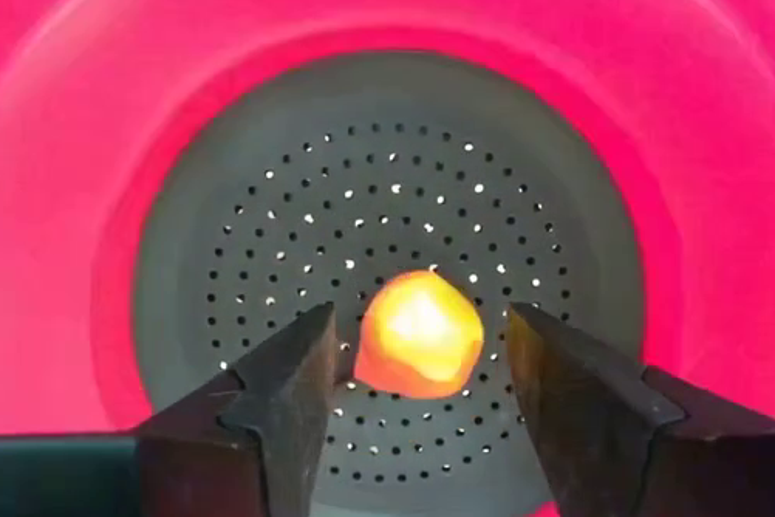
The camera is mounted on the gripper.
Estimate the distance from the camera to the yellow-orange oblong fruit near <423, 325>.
approx. 12.1 centimeters
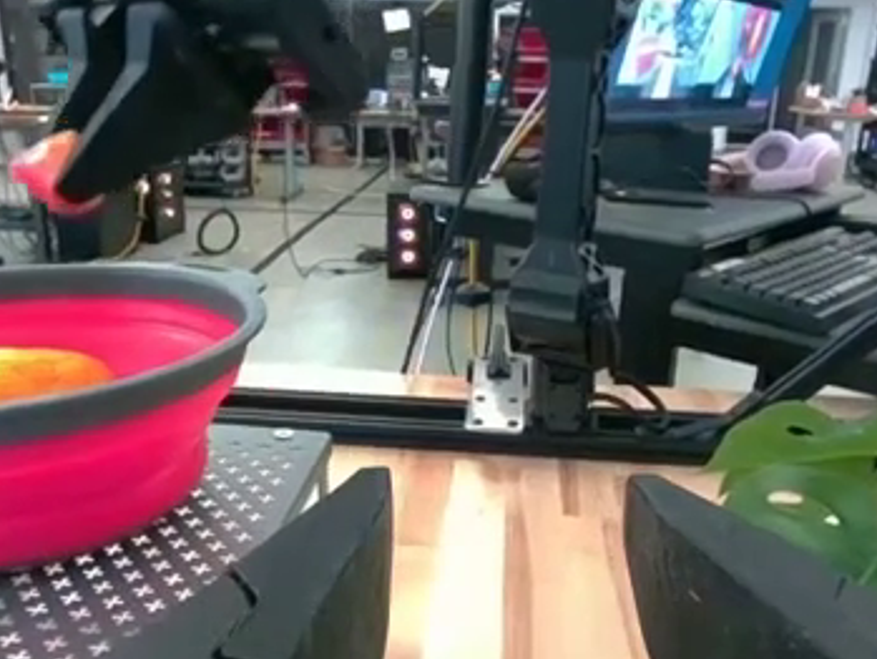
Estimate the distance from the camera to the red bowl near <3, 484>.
approx. 26.8 centimeters
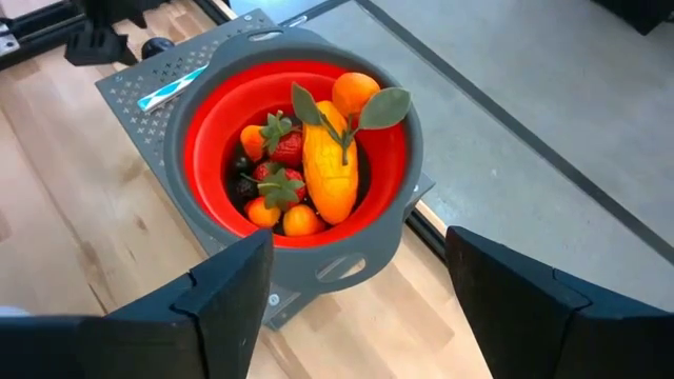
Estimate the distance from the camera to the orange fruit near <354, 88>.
approx. 28.2 centimeters
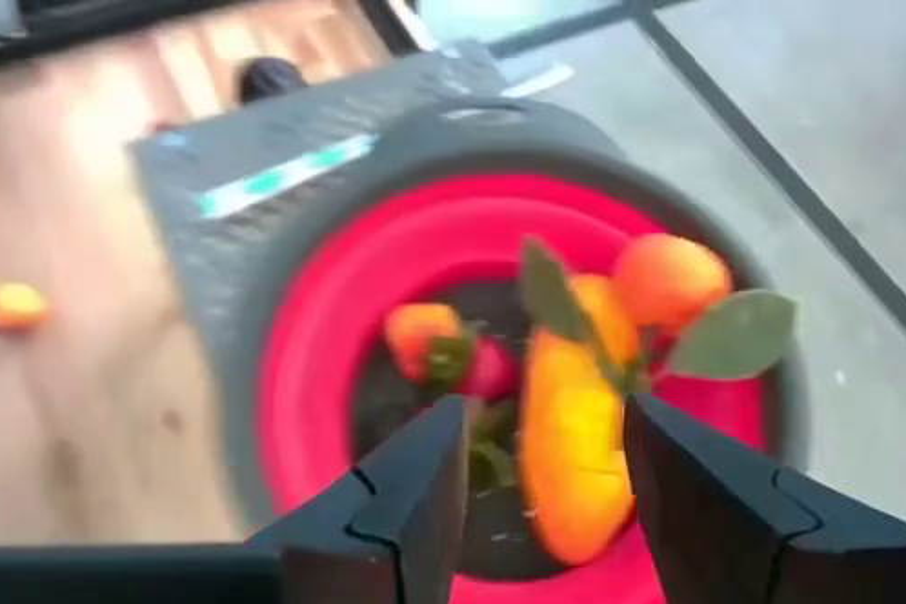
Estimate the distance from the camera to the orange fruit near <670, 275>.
approx. 21.4 centimeters
